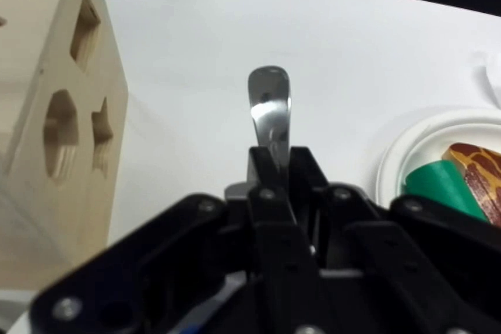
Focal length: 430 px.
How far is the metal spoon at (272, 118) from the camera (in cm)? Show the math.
True size ≈ 1.6 cm
Edge pixels: (251, 118), (289, 118)
Apparent size = 289 - 251 = 38 px
Depth = focal length × true size / apparent size = 430 × 1.6 / 38 = 18.1 cm
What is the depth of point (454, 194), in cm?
22.6
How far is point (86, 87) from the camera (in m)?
0.207
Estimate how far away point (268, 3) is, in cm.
35.9
